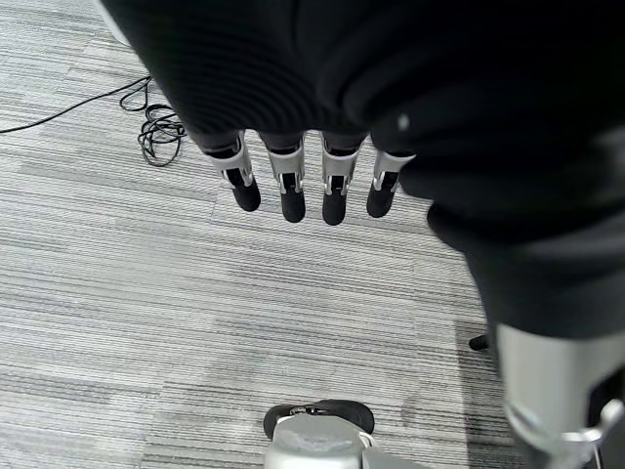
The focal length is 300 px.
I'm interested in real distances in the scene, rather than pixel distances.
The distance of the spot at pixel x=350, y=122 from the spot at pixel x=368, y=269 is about 22.1 inches.
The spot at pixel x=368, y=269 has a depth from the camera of 24.7 inches.
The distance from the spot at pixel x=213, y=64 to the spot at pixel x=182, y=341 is 21.9 inches.
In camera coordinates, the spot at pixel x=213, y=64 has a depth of 2.8 inches.
